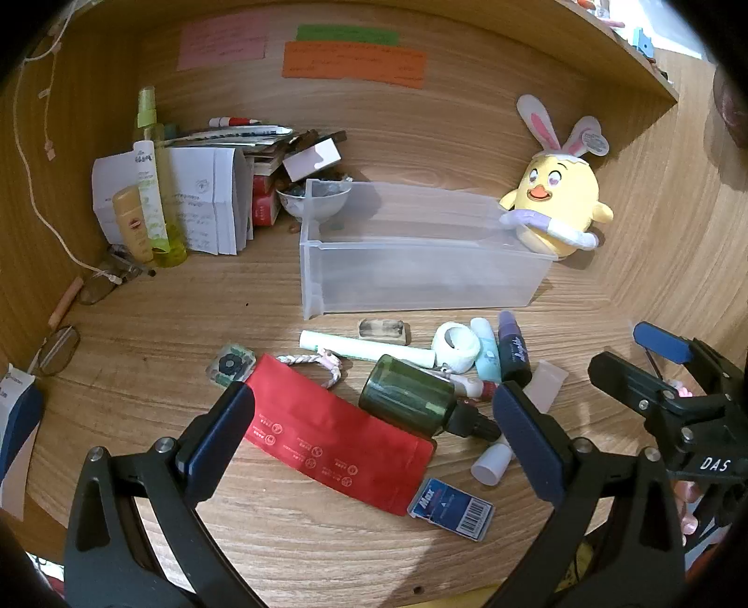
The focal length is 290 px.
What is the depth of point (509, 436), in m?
0.085
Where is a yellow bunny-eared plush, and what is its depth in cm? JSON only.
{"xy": [559, 184], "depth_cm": 33.4}
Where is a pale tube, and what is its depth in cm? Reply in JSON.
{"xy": [346, 347], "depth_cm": 22.4}
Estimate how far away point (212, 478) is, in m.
0.064
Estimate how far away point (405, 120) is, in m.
0.384
